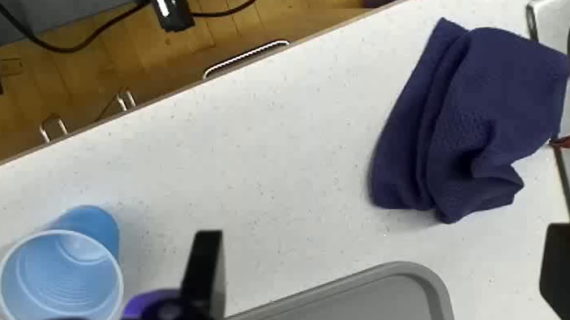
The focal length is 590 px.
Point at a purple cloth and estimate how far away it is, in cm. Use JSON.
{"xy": [478, 108], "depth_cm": 49.4}
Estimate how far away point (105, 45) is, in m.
1.342
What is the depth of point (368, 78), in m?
0.560
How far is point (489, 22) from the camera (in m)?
0.562
